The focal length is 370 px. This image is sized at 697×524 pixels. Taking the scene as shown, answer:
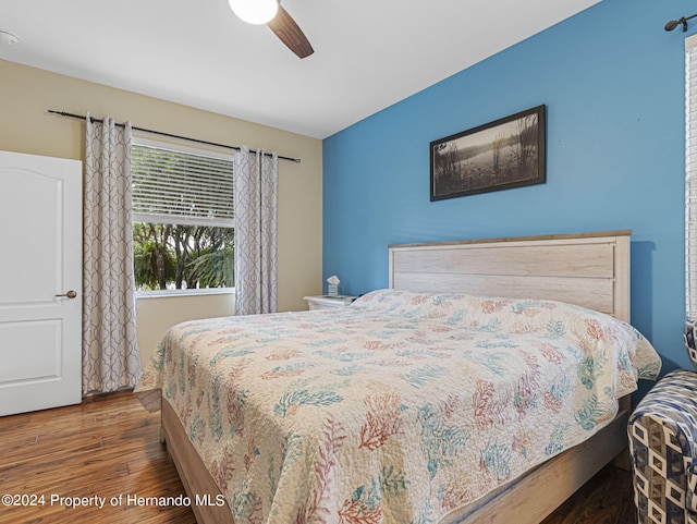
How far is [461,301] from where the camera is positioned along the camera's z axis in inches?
93.0

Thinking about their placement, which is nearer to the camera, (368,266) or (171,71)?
(171,71)

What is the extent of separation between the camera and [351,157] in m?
4.13

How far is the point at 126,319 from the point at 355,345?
2.51 meters

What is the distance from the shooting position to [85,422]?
2588mm

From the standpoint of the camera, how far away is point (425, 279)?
308 cm

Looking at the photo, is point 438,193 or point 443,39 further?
point 438,193

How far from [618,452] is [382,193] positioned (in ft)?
8.85

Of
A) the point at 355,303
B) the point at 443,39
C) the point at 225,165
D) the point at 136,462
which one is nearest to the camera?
the point at 136,462

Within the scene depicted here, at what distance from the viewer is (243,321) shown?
7.23 feet

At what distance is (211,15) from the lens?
2268 mm

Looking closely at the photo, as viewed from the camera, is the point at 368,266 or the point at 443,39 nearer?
the point at 443,39

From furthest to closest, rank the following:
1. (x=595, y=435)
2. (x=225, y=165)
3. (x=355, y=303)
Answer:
(x=225, y=165)
(x=355, y=303)
(x=595, y=435)

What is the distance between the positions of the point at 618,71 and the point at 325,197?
10.0 feet

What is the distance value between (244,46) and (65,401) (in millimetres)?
2986

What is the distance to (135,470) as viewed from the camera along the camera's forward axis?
197cm

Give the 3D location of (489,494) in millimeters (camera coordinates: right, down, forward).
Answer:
(458, 753, 1200)

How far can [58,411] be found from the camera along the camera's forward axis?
279 cm

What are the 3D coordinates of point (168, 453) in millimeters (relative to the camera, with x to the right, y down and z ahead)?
(-1050, 1117, 2154)

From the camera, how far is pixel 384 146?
370cm

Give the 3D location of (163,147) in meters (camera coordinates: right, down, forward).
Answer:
(-1.75, -1.08, 3.50)

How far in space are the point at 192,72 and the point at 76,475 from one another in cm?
282

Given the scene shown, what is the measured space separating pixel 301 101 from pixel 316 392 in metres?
3.16
